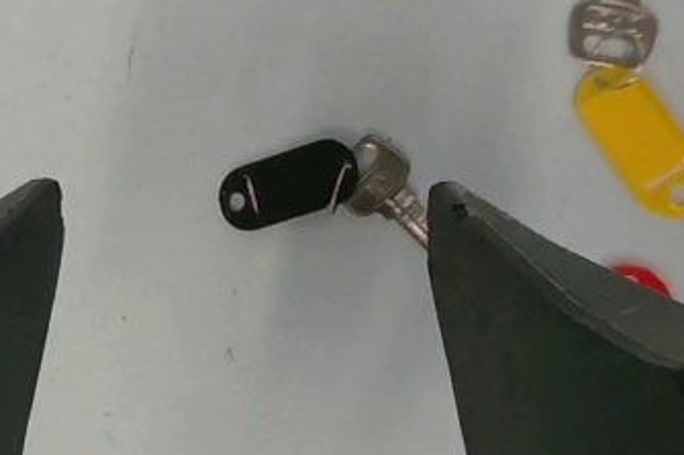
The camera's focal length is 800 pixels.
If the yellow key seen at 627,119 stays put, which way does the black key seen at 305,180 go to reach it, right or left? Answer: right
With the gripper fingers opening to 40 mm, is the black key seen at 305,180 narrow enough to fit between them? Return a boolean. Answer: true
